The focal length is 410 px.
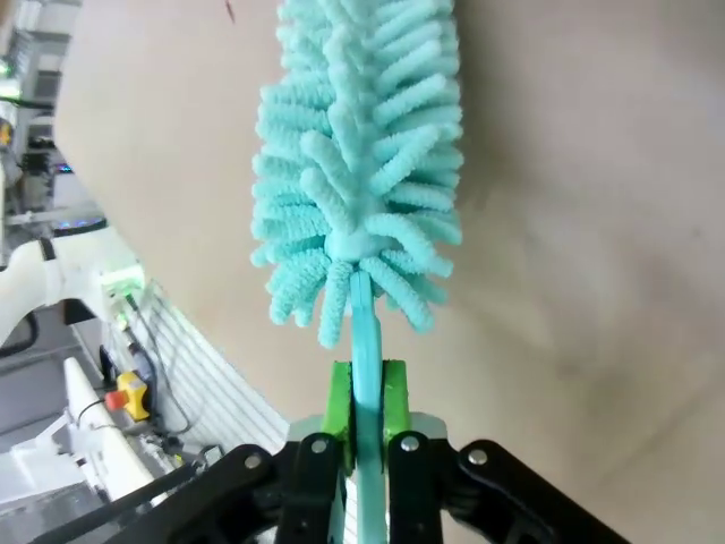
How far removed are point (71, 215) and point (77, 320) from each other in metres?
0.596

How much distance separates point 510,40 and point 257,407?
22.47 inches

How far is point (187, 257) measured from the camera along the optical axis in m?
0.390

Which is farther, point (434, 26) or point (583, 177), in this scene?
point (583, 177)

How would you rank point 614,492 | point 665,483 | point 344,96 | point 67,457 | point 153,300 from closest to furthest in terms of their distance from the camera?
1. point 344,96
2. point 665,483
3. point 614,492
4. point 153,300
5. point 67,457

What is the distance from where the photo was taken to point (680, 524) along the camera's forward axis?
17.9 cm

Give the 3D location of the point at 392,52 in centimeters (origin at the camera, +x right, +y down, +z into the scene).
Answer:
(1.0, -7.9, 12.8)

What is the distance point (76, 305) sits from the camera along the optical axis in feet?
5.943

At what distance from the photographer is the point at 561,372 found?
219 millimetres

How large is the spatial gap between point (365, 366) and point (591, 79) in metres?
0.189

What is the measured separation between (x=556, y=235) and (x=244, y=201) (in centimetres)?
24.4

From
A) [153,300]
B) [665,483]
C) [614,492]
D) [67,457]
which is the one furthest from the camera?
[67,457]

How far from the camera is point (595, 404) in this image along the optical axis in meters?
0.209

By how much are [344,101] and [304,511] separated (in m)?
0.114

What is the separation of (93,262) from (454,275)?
64.8cm

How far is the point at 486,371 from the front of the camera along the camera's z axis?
0.244 meters

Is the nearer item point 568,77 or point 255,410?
point 568,77

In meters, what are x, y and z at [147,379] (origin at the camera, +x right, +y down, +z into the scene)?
(-0.447, 0.207, 0.757)

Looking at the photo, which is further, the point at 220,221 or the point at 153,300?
the point at 153,300

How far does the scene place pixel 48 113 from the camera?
1.483 m

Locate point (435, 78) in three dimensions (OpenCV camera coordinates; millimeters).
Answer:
(24, -66, 123)

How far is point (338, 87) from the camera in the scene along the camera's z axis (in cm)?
12.2

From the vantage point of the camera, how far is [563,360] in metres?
0.217
